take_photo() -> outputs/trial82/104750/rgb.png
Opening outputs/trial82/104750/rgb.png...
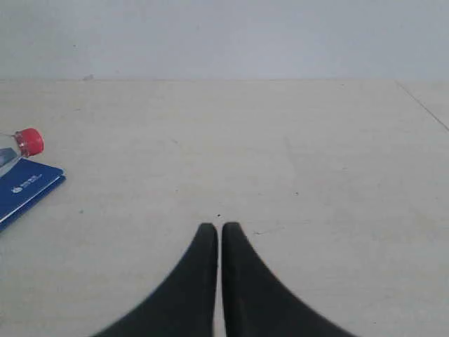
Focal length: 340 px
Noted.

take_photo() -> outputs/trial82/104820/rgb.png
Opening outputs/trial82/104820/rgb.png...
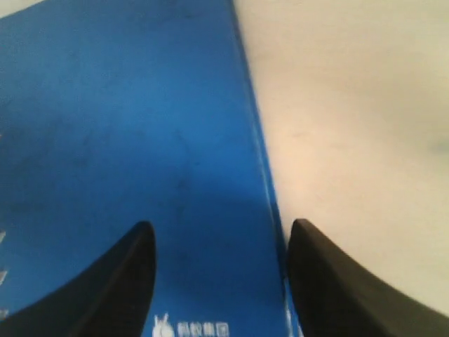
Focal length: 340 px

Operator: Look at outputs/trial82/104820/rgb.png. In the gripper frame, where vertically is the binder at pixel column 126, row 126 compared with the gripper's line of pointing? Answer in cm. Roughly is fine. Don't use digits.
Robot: Up three centimetres
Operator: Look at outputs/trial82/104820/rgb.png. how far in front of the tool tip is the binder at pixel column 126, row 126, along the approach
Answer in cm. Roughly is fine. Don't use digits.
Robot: Five centimetres
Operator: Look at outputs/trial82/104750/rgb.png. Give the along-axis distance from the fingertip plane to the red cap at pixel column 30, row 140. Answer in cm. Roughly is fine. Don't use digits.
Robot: Twenty-nine centimetres
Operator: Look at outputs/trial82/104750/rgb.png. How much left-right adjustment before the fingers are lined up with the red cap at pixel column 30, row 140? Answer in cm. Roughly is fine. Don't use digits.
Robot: Left twenty-two centimetres
